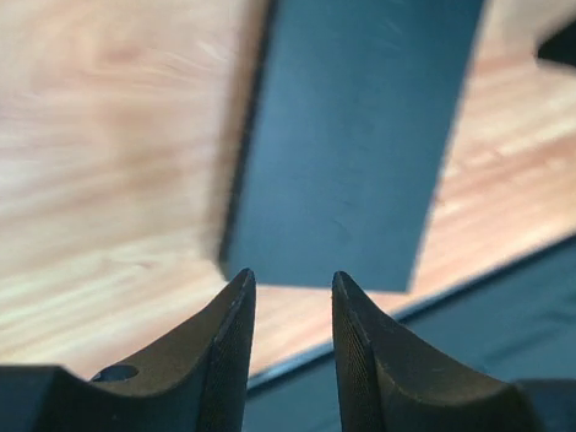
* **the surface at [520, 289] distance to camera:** 31.2 cm
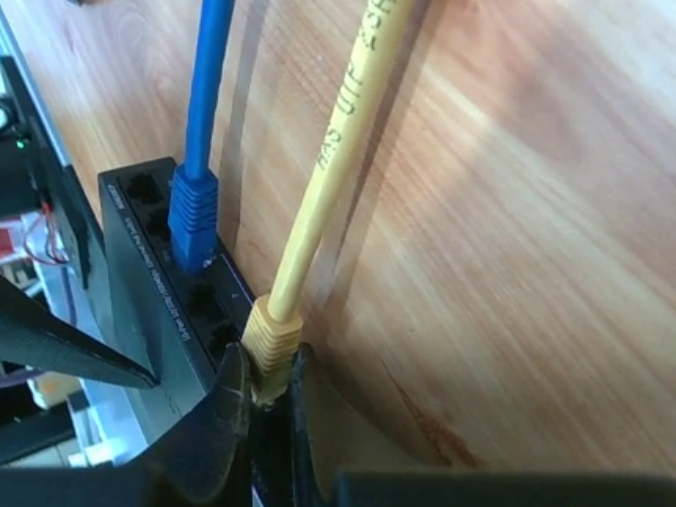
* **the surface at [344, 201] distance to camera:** 11.6 cm
